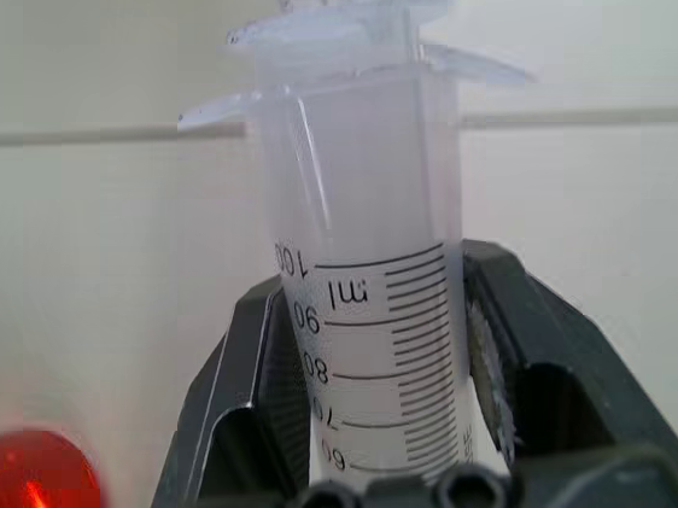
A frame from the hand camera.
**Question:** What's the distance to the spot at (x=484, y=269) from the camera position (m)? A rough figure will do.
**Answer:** I'd estimate 0.07m.

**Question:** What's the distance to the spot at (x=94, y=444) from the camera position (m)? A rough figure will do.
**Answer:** I'd estimate 0.17m.

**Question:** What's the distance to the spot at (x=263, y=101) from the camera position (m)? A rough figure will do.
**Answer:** I'd estimate 0.07m.

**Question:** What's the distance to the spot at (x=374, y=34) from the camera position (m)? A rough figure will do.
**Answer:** I'd estimate 0.07m.

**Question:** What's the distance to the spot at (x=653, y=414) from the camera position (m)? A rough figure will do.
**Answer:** I'd estimate 0.06m.

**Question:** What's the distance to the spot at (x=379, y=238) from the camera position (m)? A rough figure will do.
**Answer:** I'd estimate 0.07m.

